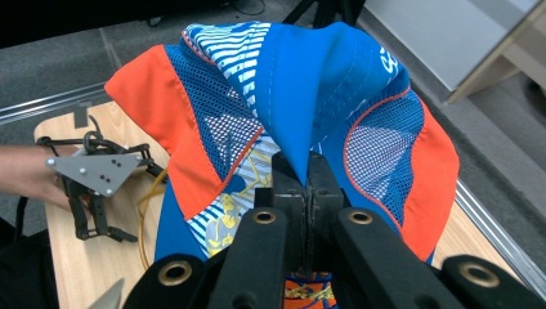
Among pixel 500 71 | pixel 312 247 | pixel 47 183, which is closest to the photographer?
pixel 312 247

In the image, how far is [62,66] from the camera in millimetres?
1319

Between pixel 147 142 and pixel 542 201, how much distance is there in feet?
5.233

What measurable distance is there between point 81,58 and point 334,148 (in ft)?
5.319

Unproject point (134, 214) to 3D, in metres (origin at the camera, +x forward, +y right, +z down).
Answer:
(0.417, -0.207, 0.090)

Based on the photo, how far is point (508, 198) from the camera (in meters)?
1.208

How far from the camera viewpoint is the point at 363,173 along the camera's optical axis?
13.1cm

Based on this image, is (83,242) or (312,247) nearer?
(312,247)

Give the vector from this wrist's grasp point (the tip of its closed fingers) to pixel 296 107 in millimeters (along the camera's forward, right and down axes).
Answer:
(-18, -1, -22)

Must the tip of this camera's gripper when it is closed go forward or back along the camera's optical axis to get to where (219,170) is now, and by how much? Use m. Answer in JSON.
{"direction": "forward", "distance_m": 0.023}

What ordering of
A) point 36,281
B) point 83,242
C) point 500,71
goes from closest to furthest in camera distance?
point 83,242
point 36,281
point 500,71

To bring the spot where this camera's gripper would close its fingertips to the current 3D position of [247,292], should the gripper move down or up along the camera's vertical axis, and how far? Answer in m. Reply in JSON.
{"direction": "down", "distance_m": 0.017}

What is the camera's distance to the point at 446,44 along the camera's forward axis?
1.324 meters

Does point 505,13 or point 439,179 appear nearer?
point 439,179

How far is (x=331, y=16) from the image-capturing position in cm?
151.5

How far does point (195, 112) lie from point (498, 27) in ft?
4.755

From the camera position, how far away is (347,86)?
116 mm

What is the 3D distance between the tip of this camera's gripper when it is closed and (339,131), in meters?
0.035

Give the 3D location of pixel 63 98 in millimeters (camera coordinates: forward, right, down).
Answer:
(1226, -922, -246)

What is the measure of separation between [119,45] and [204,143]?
5.197 feet

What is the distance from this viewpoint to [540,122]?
1452 millimetres

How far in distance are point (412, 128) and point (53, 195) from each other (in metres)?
0.418

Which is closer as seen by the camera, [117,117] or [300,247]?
[300,247]

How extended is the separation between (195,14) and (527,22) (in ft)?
5.079

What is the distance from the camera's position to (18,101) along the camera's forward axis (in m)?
1.204

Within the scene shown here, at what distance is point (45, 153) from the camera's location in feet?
1.156

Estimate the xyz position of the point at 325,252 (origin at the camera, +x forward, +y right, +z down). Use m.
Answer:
(0.080, 0.015, 0.028)
